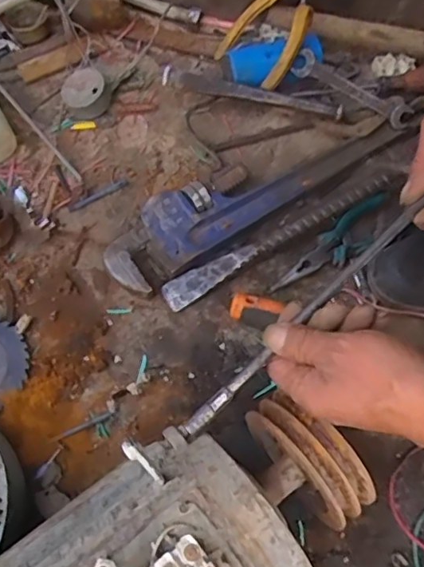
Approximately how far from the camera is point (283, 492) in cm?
40.5

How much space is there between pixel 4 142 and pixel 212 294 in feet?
0.932

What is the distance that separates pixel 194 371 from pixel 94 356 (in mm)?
101

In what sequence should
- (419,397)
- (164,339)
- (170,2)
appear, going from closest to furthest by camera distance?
(419,397) → (164,339) → (170,2)

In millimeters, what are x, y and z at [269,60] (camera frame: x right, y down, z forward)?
(64, -250, 634)

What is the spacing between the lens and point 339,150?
624 mm

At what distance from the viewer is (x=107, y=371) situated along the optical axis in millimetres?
536

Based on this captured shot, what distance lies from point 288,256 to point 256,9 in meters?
0.287

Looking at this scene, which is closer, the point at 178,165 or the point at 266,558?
the point at 266,558

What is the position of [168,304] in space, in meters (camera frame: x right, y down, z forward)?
(-0.045, 0.022, 0.563)

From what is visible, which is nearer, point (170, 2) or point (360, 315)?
point (360, 315)

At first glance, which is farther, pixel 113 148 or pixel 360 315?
pixel 113 148

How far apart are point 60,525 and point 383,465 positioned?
30.4 cm

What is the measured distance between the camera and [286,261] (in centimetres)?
59.3

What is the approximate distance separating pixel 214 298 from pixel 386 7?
389mm

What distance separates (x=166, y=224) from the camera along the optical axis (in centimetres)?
56.7

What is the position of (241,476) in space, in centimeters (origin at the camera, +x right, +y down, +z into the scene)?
(1.8, 12.4, 35.2)

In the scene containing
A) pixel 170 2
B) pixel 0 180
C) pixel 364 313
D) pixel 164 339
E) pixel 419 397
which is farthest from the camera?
pixel 170 2

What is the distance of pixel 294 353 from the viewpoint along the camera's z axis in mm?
380

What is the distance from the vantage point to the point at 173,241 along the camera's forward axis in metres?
0.562

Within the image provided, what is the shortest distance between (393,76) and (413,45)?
41mm

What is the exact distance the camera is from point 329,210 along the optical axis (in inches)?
22.70

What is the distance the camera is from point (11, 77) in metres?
0.668
